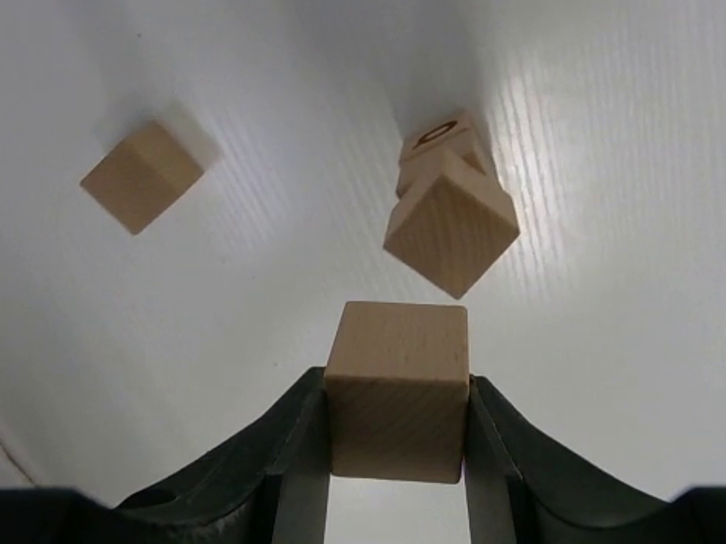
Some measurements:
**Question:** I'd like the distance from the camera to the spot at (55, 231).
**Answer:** ~11.7 inches

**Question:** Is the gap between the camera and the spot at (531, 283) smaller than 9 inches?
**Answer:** No

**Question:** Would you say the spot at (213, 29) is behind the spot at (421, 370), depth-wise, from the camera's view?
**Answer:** Yes

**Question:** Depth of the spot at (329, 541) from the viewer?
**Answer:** ~15.3 inches

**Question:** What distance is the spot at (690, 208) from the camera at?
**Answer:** ~9.9 inches

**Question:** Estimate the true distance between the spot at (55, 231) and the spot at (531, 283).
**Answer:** ~9.0 inches

